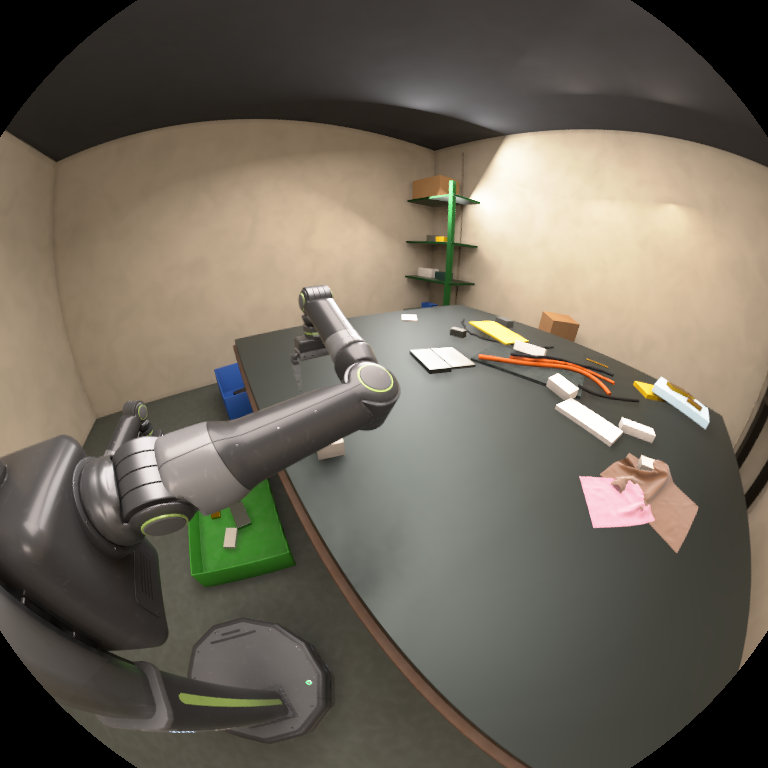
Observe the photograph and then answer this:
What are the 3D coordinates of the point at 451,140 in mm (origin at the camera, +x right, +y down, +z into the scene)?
(889, -3207, 2543)

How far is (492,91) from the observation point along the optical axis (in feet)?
4.138

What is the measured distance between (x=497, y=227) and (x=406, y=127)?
1.690 meters

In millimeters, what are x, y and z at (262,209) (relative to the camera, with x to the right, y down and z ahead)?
(-1285, -1846, 2307)

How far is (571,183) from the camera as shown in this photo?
1791mm

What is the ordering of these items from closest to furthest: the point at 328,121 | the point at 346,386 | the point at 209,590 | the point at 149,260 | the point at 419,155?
the point at 346,386, the point at 209,590, the point at 149,260, the point at 328,121, the point at 419,155

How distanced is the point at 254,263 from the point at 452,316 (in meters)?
2.120

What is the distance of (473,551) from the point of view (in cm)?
49.8

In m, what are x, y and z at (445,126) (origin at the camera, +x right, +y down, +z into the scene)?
(0.718, -3.006, 2.154)

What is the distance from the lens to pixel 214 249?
2.214 metres

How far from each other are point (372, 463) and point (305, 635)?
90.6 cm

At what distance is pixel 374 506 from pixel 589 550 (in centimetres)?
55.3

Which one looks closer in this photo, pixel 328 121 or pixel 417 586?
pixel 417 586

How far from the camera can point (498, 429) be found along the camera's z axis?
2.932 feet

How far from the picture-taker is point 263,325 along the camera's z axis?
2.881 metres

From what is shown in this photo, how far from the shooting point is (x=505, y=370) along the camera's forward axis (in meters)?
1.312

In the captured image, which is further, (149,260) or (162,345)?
(162,345)

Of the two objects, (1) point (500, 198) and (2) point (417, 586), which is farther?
(1) point (500, 198)

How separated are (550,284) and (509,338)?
137.1 centimetres

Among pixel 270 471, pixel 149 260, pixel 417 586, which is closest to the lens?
pixel 270 471

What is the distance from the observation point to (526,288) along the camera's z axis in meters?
2.711

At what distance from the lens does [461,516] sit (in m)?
0.586

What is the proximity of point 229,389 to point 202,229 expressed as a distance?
1721mm
